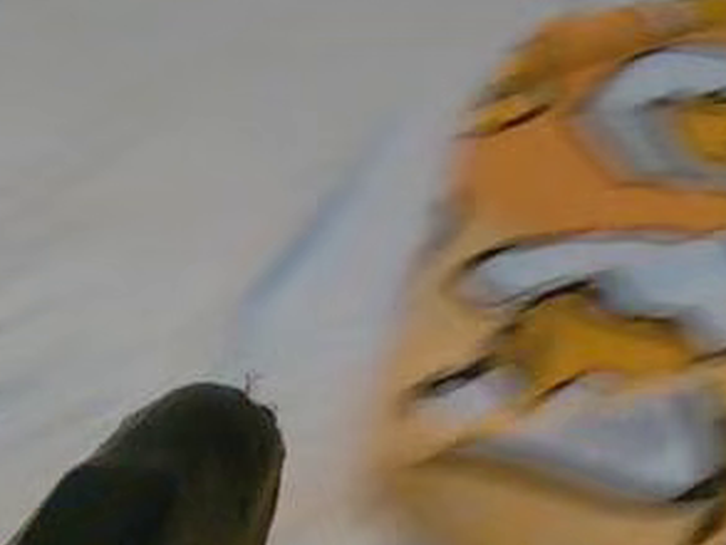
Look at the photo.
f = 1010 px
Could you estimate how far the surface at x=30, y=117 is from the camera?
22.2 in.
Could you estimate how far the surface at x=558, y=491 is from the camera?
10.3 in.
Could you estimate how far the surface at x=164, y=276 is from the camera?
16.8 in.
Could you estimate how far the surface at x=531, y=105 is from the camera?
22.3 in.
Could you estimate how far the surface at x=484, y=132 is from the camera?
21.2 in.
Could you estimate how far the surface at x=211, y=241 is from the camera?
17.8 in.
